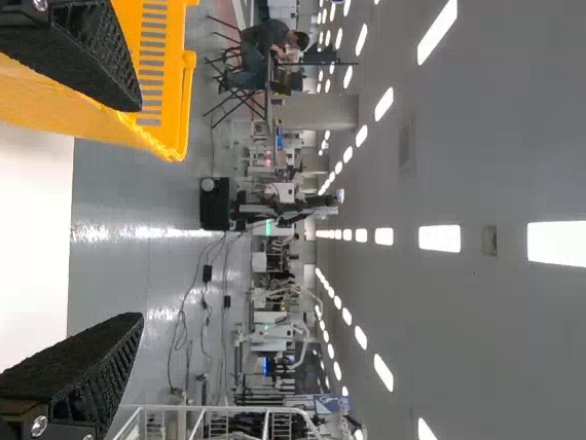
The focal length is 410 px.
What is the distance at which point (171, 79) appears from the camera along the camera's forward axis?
48.3 cm

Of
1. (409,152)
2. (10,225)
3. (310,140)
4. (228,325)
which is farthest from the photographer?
(310,140)

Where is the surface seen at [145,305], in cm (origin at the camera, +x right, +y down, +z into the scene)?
(-104.5, 61.0, 290.8)

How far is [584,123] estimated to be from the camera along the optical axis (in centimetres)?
233.9

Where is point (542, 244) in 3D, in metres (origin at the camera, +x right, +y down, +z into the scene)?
(1.676, 0.164, 2.667)

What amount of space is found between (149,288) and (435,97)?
3.781m

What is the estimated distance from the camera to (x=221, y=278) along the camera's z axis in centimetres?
580.7

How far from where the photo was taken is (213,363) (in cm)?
537.7

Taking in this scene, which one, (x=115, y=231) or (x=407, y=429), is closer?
(x=115, y=231)

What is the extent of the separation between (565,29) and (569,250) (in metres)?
1.412

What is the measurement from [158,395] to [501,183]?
3.231 metres

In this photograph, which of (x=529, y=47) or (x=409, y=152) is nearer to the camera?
(x=529, y=47)

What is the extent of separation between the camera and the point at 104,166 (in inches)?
88.53

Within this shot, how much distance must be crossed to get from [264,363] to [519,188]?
696.9cm

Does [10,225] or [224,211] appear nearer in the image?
[10,225]

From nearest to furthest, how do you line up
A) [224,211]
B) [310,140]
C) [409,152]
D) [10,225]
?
[10,225]
[224,211]
[409,152]
[310,140]

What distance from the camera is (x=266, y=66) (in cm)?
462.6

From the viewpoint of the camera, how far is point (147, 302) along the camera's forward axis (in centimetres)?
295.4

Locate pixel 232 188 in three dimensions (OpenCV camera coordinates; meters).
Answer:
(-0.711, -0.374, 4.828)

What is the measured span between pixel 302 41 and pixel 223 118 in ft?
4.858

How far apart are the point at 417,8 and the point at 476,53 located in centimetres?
207.4

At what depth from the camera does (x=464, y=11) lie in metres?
3.951

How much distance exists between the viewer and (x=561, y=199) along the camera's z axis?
2533 millimetres
